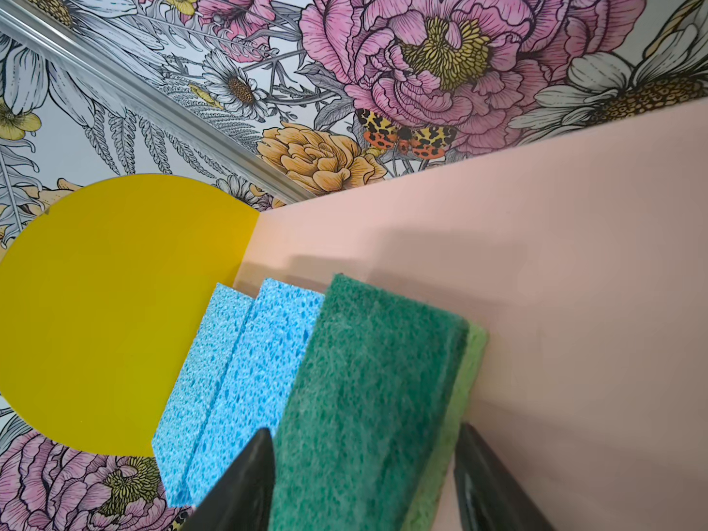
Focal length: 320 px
Query: In the photo, does the light blue sponge at (190, 402) lie right or left of the dark green sponge at (358, 431)?
Result: left
Query: In comparison to the light blue sponge at (190, 402), how is the dark green sponge at (358, 431) placed relative to the camera: closer or farther?
Result: closer
